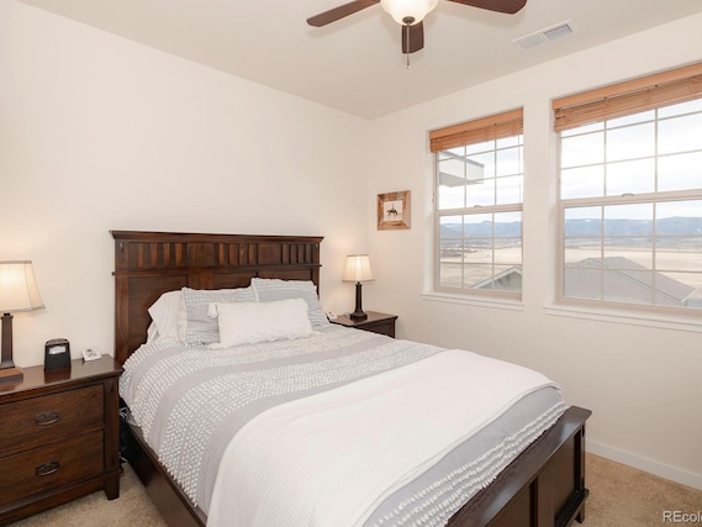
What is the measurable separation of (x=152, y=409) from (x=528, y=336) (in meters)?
2.64

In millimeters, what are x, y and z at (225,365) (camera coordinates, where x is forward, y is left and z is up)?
(2077, 660, -537)

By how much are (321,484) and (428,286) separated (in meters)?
2.91

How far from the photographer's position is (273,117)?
346 cm

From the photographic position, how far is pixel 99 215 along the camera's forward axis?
258cm

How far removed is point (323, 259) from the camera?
3910mm

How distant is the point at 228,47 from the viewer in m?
2.76

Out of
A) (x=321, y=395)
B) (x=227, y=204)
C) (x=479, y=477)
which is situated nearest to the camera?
(x=479, y=477)

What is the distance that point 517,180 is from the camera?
3.30 meters

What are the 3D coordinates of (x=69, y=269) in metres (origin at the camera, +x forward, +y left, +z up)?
(2.47, 1.76, -0.04)

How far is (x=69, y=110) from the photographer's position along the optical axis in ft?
8.05

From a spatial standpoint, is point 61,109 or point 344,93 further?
point 344,93

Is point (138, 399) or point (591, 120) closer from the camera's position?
point (138, 399)

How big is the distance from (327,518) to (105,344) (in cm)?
223

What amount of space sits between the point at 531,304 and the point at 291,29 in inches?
102

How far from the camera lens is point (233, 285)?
10.3 ft

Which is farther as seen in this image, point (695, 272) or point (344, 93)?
point (344, 93)

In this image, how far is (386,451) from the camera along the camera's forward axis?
1.25m

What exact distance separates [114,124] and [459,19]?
7.60ft

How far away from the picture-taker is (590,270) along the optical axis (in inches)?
115

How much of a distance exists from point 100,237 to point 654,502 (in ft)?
12.0

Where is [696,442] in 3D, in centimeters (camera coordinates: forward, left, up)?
(239, -206, -107)

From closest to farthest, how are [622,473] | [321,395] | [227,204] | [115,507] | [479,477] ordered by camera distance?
[479,477] → [321,395] → [115,507] → [622,473] → [227,204]
